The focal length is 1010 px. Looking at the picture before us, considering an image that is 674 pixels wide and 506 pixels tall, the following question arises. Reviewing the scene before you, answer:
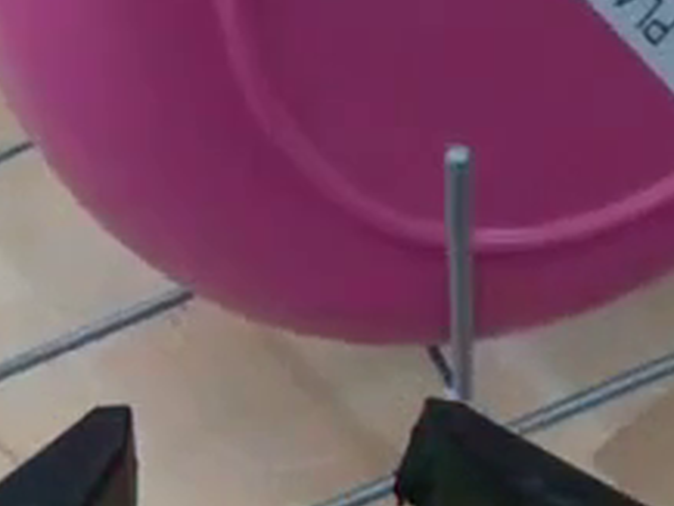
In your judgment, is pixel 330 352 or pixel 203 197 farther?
pixel 330 352

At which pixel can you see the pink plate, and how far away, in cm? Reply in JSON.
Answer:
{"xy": [448, 10], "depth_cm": 16.0}

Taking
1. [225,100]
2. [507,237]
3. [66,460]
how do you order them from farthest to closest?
[507,237] > [225,100] > [66,460]

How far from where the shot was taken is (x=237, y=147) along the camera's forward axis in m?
0.16

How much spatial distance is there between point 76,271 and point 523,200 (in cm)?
16.5

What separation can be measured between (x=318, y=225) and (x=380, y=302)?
0.079ft

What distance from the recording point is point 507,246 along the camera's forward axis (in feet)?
0.61

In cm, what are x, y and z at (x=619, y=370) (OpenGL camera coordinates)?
(7.2, -3.1, -27.4)

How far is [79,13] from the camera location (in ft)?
0.46

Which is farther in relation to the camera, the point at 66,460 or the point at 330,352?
the point at 330,352

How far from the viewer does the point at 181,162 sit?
157 mm

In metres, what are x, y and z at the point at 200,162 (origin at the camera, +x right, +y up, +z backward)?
(-0.022, 0.014, -0.157)

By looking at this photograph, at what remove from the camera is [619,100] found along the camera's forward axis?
0.595 ft

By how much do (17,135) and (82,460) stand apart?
26.5 centimetres

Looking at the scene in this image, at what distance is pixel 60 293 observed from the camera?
301 mm

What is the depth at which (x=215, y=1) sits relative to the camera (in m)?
0.14

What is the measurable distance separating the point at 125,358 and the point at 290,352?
1.90 inches

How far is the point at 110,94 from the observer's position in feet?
0.49
